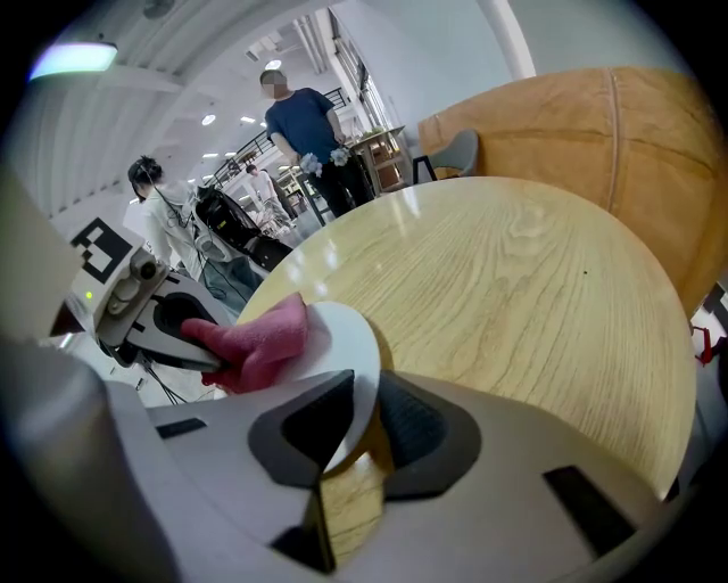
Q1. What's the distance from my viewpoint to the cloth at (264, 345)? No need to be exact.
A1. 13cm

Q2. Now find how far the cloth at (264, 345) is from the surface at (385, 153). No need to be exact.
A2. 325cm

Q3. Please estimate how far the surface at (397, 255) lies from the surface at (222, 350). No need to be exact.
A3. 21cm

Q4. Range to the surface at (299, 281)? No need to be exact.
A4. 26cm

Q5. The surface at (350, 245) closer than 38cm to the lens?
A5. Yes

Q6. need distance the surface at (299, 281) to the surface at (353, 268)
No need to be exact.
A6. 10cm

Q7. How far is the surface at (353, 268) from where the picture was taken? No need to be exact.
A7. 22cm

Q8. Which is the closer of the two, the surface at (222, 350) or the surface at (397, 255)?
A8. The surface at (222, 350)

